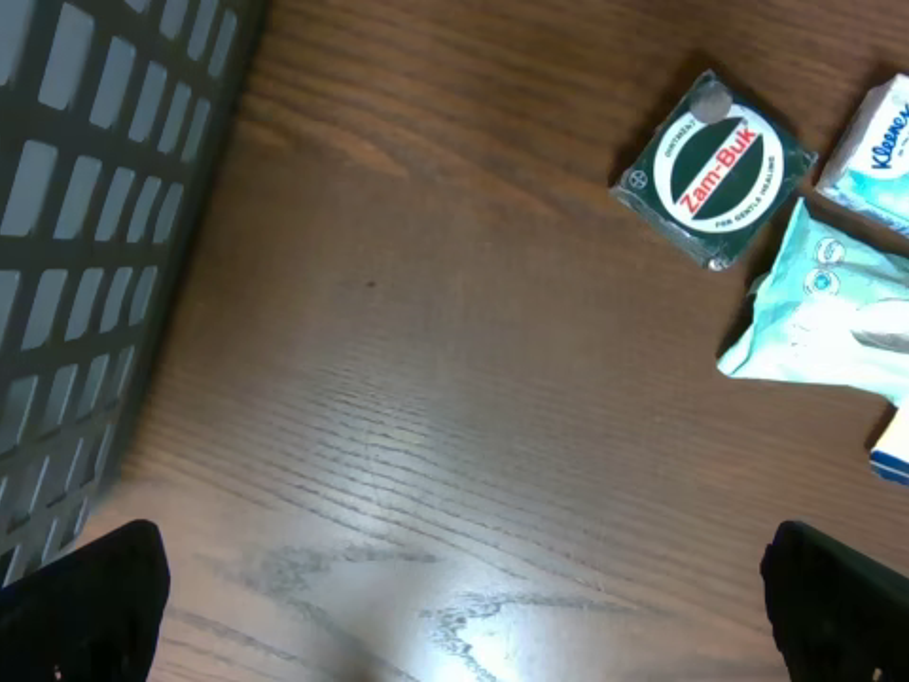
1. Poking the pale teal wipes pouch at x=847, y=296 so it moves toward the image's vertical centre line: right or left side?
Right
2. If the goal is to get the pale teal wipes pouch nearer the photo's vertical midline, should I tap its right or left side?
Right
